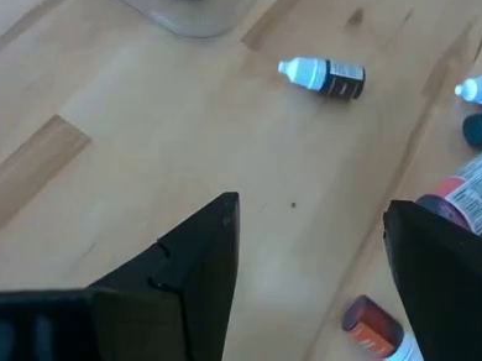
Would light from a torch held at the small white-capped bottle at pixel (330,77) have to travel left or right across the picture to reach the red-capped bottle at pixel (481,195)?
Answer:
right
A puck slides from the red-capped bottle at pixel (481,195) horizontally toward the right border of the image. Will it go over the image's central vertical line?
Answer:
no
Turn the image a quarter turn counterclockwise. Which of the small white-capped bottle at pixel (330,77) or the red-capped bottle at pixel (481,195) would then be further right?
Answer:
the red-capped bottle
